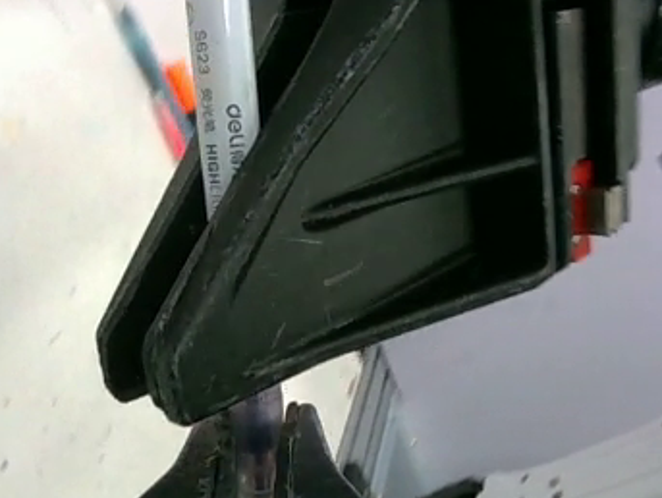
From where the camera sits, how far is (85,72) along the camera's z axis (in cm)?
45.6

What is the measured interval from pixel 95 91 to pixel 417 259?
37.1cm

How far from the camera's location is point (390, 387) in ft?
2.818

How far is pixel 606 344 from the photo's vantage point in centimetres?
79.9

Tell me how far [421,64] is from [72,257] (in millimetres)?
308

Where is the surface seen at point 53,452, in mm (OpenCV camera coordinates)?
(-131, 96, 348)

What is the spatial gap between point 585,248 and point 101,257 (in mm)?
326

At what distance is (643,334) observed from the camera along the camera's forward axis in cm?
78.5

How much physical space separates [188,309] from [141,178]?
1.293ft

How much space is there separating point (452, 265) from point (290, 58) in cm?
4.9

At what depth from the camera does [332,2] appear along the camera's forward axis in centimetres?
12.7

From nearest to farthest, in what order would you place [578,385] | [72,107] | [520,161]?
[520,161] → [72,107] → [578,385]

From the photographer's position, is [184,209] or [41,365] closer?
[184,209]

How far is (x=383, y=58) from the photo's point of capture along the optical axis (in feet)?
0.421

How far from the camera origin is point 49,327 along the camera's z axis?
36.9 cm

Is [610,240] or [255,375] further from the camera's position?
[610,240]

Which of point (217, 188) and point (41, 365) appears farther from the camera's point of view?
point (41, 365)

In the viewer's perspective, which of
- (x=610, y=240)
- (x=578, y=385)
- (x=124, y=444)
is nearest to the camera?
(x=124, y=444)

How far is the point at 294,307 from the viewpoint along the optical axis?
12.1cm

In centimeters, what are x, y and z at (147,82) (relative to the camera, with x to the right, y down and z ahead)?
(-12.7, -11.5, 52.4)

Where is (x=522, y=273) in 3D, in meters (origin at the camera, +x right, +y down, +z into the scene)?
(0.036, 0.005, 0.144)

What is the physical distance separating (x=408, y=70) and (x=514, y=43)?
0.019 metres

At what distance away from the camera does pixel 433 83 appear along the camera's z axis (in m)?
0.138
